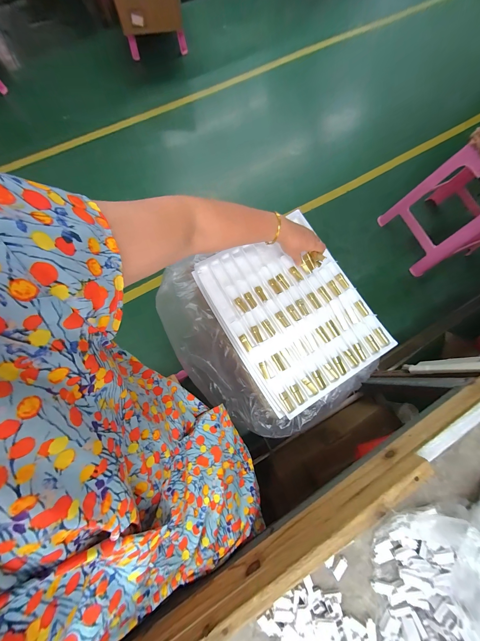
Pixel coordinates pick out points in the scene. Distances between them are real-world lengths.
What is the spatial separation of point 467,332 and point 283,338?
100.4cm

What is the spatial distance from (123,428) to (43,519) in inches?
3.96

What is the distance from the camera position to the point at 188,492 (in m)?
0.357

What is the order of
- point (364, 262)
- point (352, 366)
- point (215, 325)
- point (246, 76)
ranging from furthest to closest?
point (246, 76)
point (364, 262)
point (215, 325)
point (352, 366)

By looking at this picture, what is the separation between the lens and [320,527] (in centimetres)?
31.3

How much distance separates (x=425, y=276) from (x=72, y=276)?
4.712 ft

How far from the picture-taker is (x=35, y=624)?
0.487 feet

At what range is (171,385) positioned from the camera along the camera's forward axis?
36.8 cm

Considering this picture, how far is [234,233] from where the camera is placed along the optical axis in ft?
1.191

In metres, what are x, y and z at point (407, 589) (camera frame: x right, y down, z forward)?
(0.211, 0.338, 0.288)

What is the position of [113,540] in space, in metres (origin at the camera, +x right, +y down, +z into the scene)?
(-0.105, 0.182, 0.190)

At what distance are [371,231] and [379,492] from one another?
119.1 centimetres

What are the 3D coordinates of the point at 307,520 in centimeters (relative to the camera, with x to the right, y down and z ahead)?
(9.9, 29.3, 33.6)

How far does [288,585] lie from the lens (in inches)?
10.94

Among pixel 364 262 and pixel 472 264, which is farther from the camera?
pixel 472 264

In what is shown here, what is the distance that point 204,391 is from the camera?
57.2 cm

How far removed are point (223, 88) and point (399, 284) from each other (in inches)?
62.69

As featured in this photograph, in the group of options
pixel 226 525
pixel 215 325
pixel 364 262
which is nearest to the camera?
pixel 226 525

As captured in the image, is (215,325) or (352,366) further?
(215,325)

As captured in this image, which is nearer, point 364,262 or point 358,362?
point 358,362

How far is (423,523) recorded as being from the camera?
0.290 m

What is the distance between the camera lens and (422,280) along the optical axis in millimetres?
1128

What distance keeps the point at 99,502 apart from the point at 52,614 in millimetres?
71
